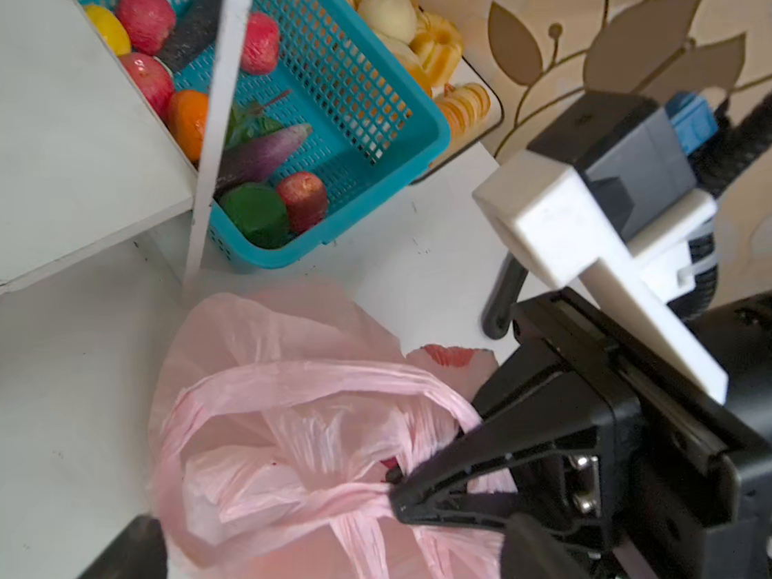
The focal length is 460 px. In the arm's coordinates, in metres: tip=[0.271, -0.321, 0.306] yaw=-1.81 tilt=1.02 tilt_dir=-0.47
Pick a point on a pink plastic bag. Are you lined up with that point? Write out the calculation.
Pink plastic bag: pixel (338, 391)
Going straight down, the gripper lands at: (224, 554)
Error right in the image ≈ 0.022 m
Error up in the image ≈ 0.046 m
Image right, in the arm's axes = (cos(yaw), sin(yaw)) = (cos(-1.81), sin(-1.81)) = (-0.237, -0.972)
Image up, in the arm's axes = (-sin(yaw), cos(yaw)) = (0.972, -0.237)
Move = error right × image right + error up × image up = 0.022 × (-0.237, -0.972) + 0.046 × (0.972, -0.237) = (0.039, -0.032) m
Goal = tip + move = (0.271, -0.321) + (0.039, -0.032) = (0.310, -0.353) m
Distance to move = √(0.039² + (-0.032)²) = 0.050 m
Lined up (within 0.02 m)? 0.050 ≥ 0.02, so no
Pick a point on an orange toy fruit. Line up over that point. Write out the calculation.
Orange toy fruit: pixel (187, 110)
Going straight down, the gripper lands at: (224, 554)
Error right in the image ≈ -0.054 m
Error up in the image ≈ 0.322 m
Image right, in the arm's axes = (cos(yaw), sin(yaw)) = (cos(-1.81), sin(-1.81)) = (-0.237, -0.972)
Image up, in the arm's axes = (-sin(yaw), cos(yaw)) = (0.972, -0.237)
Move = error right × image right + error up × image up = -0.054 × (-0.237, -0.972) + 0.322 × (0.972, -0.237) = (0.326, -0.024) m
Goal = tip + move = (0.271, -0.321) + (0.326, -0.024) = (0.597, -0.345) m
Distance to move = √(0.326² + (-0.024)²) = 0.327 m
Lined up before the move (within 0.02 m)? 0.327 ≥ 0.02, so no
